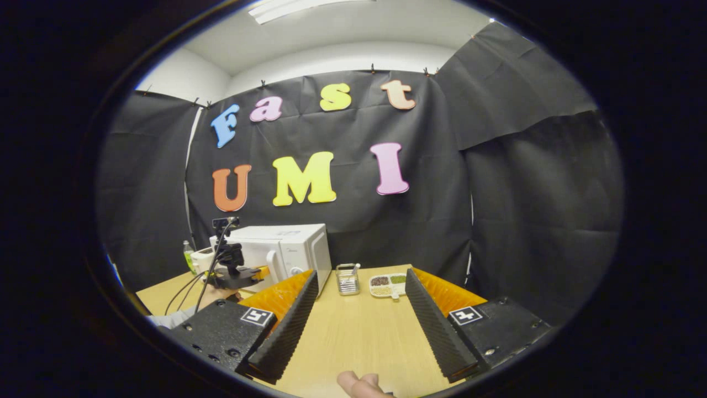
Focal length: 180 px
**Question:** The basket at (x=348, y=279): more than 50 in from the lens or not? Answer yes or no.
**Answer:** no

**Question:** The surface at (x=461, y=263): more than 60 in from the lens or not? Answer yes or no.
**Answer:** no

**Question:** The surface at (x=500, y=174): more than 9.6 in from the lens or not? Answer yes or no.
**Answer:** yes

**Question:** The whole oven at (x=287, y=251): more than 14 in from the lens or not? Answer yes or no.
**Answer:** yes

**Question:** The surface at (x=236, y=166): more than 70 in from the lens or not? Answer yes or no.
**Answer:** no

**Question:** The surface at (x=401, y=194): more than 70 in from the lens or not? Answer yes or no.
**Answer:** no

